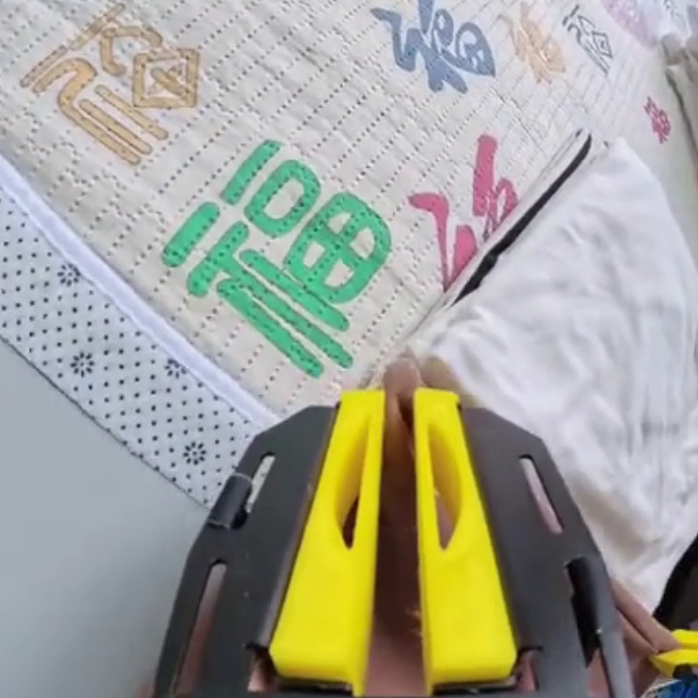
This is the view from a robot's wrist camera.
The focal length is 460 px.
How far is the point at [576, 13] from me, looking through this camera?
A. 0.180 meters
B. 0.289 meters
B
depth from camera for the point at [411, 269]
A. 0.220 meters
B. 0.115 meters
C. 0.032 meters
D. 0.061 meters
A
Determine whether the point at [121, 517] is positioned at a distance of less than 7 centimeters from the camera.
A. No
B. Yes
A
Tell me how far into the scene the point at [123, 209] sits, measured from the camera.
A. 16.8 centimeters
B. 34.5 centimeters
A
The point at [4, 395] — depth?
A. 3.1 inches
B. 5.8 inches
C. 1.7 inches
B
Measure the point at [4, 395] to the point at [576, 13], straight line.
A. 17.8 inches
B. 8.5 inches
A
